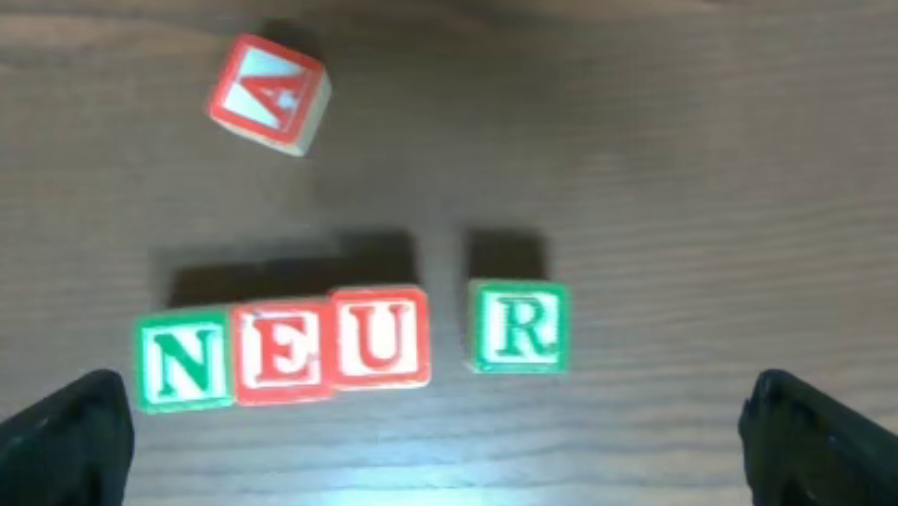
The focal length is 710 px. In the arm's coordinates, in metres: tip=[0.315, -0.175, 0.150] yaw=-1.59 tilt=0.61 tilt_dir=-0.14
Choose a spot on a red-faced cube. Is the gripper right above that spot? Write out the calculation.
Red-faced cube: pixel (378, 313)
Where the gripper would land: (393, 330)
Offset right in the image ~ -0.004 m
Offset up in the image ~ 0.005 m
Image right, in the arm's axes = (cos(yaw), sin(yaw)) = (cos(-1.59), sin(-1.59)) = (-0.019, -1.000)
Image up, in the arm's axes = (-sin(yaw), cos(yaw)) = (1.000, -0.019)
Move = offset right * image right + offset up * image up = -0.004 * (-0.019, -1.000) + 0.005 * (1.000, -0.019) = (0.005, 0.004) m
Target = tip + move = (0.315, -0.175) + (0.005, 0.004) = (0.320, -0.171) m
Distance to move = sqrt(0.005**2 + 0.004**2) = 0.006 m
Lined up (within 0.02 m)? 0.006 < 0.02, so yes
